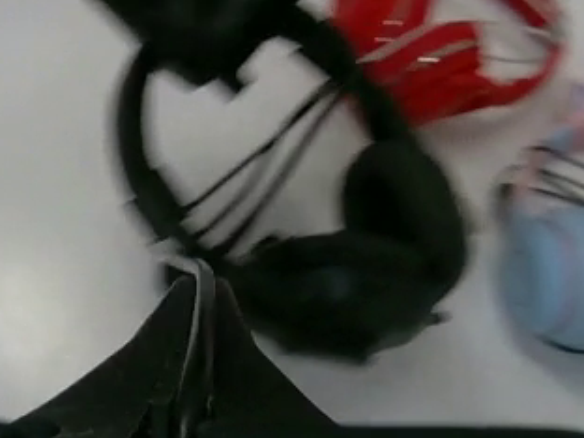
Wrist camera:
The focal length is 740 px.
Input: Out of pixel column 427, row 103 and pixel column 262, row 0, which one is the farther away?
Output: pixel column 427, row 103
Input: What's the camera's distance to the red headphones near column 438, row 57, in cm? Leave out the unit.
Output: 47.3
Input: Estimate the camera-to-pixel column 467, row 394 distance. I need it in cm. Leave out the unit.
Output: 45.4
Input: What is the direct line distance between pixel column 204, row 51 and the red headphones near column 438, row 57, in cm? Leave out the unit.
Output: 23.6
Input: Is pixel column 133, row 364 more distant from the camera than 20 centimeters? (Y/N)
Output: N
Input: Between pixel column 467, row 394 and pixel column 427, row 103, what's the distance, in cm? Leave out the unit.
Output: 18.3
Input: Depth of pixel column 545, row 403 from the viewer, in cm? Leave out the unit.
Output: 45.9
